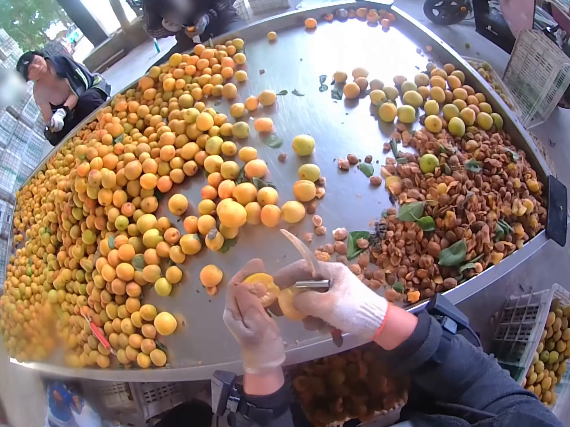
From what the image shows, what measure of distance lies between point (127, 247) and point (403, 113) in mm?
715

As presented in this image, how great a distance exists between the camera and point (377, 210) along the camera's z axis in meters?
0.47

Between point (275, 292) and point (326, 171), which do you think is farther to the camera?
point (326, 171)

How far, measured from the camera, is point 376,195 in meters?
0.48

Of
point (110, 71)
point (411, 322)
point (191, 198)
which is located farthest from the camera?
point (110, 71)

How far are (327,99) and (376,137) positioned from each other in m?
0.17

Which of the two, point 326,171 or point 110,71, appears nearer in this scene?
point 326,171

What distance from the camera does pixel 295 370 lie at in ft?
1.96

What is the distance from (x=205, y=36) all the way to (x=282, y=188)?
1034 millimetres

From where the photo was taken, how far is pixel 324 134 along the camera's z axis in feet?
1.85

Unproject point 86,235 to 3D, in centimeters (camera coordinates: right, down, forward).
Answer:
(-53.7, 5.3, 52.8)

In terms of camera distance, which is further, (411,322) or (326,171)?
(326,171)

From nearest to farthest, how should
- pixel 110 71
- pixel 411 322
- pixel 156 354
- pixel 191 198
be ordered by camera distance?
1. pixel 411 322
2. pixel 156 354
3. pixel 191 198
4. pixel 110 71

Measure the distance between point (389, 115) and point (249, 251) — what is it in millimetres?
437

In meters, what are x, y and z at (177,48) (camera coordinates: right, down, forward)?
(-0.592, -0.925, 1.090)

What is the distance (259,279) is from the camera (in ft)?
0.97

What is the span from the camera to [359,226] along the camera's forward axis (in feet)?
1.51

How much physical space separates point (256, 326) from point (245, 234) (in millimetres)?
264

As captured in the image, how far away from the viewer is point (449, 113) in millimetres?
497

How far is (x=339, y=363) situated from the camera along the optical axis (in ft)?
1.78

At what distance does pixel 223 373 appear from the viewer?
29.2 cm

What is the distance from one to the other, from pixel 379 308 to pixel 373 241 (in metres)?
0.20

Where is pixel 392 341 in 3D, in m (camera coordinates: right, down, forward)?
(0.128, 0.151, 0.253)
